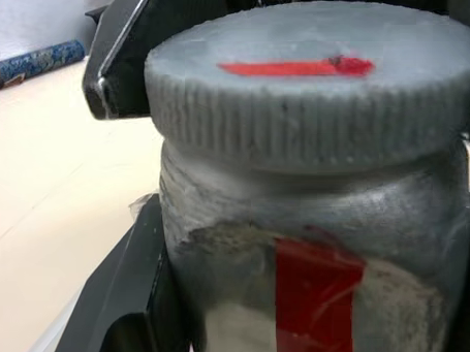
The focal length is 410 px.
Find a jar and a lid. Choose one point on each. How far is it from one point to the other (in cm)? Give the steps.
Jar: at (311, 329), depth ~ 6.0 cm
Lid: at (365, 99), depth ~ 5.0 cm
Difference across the image ~ 3.3 cm
Depth difference = 6.0 - 5.0 = 1.0 cm
Distance = sqrt(difference across the image**2 + depth difference**2) = sqrt(3.3**2 + 1.0**2) = 3.4 cm
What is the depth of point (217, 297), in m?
0.063
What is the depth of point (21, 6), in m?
0.890
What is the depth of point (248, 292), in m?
0.060
